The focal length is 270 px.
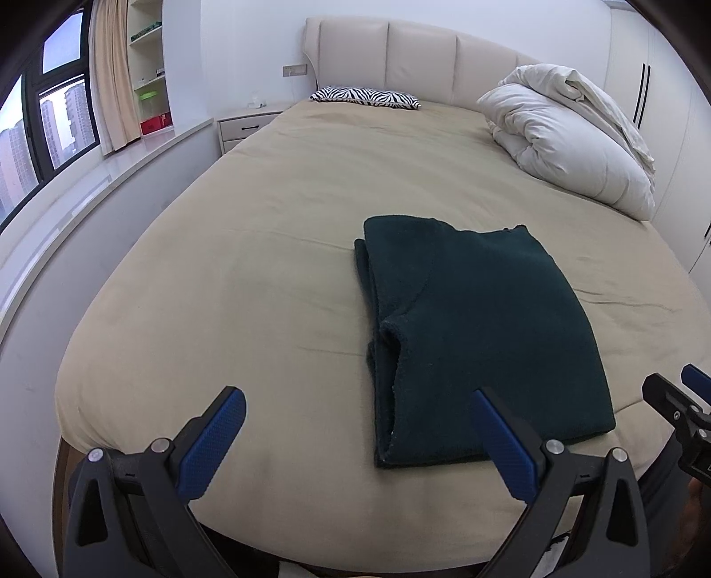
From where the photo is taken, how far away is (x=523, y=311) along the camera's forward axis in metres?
0.235

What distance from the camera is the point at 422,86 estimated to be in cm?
134.7

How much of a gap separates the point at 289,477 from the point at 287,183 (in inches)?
16.57

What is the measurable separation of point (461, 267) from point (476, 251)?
4.3 cm

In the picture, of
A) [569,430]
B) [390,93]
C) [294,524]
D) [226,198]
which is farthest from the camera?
[390,93]

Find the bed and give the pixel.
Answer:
(266, 248)

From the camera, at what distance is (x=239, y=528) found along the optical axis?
115 mm

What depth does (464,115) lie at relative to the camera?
1.230m

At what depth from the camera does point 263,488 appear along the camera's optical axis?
136 mm

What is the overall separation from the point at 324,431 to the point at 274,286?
5.67 inches

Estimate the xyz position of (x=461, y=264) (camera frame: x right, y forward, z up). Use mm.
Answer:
(112, 274, 46)

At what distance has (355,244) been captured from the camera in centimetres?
29.4

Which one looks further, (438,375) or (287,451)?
(438,375)

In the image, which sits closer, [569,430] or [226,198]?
[569,430]

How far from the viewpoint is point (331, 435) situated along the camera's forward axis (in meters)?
0.165

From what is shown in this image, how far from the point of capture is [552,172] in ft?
1.797

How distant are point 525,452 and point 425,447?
104 mm

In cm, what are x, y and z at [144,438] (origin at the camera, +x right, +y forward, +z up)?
(-15.8, 14.0, -9.7)
